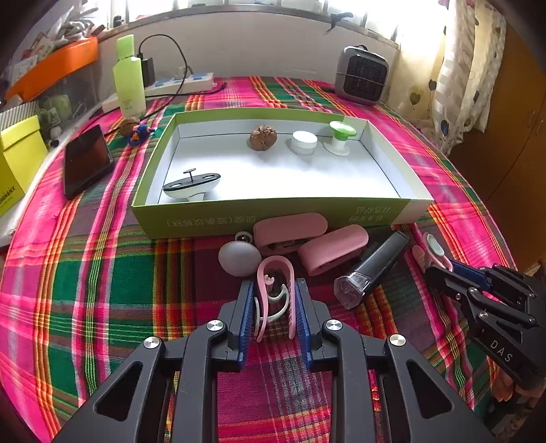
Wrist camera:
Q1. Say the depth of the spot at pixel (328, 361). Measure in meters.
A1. ~0.064 meters

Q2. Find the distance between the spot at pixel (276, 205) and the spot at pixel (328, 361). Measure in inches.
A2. ~3.6 inches

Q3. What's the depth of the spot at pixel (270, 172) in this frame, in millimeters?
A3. ~192 millimeters

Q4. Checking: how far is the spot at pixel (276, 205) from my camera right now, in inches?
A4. ~5.0 inches

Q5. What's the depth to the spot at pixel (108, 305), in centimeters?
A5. ~10.6 centimeters

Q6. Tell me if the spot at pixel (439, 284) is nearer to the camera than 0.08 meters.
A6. No

